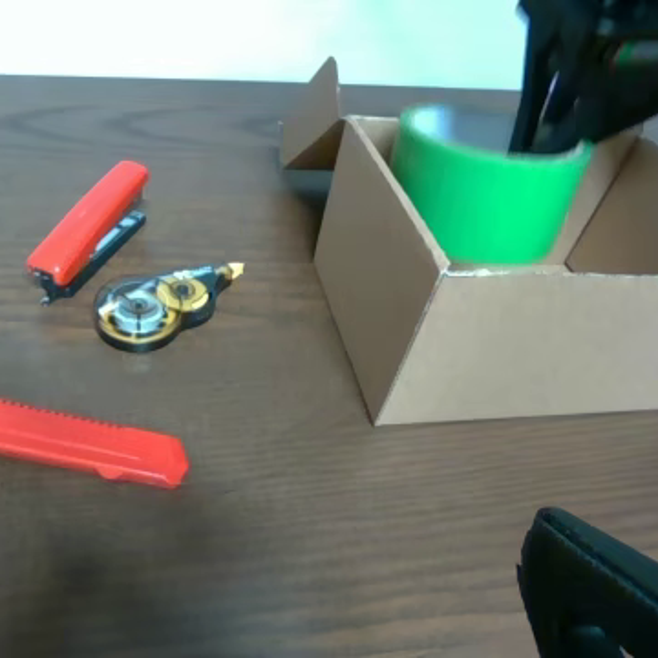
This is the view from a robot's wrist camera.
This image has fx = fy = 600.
### how far the green tape roll from gripper fingers
Options: 33.7 centimeters | 71.0 centimeters | 48.9 centimeters | 23.3 centimeters
23.3 centimeters

### I'm aiming for the box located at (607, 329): left or right from here?
Options: right | left
right

### how far forward must the claw go to be level with the box
Options: 16.5 centimeters | 33.9 centimeters
16.5 centimeters

